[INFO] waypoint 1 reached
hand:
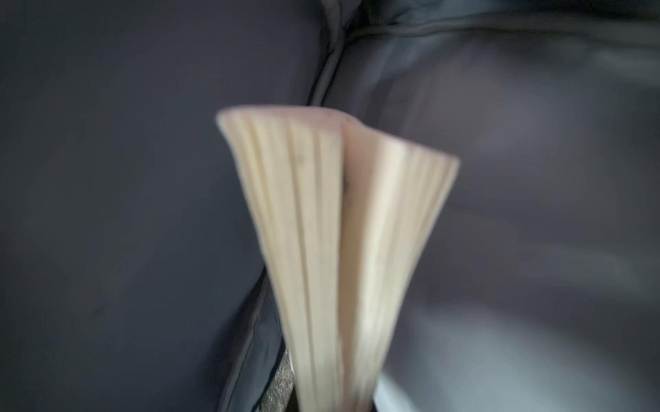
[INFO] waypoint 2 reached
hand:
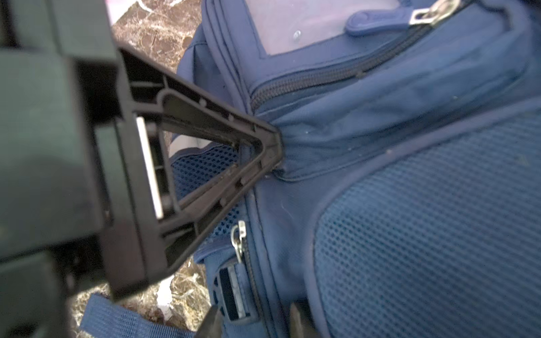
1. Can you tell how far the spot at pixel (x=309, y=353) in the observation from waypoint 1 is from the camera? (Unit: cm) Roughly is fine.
6 centimeters
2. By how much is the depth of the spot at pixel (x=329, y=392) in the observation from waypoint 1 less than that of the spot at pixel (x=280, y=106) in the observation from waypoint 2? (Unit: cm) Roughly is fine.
5 centimeters
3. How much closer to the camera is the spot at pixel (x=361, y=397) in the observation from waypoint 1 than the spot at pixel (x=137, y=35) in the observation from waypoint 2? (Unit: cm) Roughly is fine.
22 centimeters
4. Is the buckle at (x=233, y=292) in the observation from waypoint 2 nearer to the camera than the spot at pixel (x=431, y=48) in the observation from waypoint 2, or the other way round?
The spot at pixel (x=431, y=48) in the observation from waypoint 2
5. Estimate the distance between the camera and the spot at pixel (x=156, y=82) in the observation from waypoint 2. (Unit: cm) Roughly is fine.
7 centimeters
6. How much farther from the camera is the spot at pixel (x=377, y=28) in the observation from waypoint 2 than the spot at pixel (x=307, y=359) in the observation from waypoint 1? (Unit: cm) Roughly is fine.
5 centimeters
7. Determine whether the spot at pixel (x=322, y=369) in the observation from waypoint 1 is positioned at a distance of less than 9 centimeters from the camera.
Yes
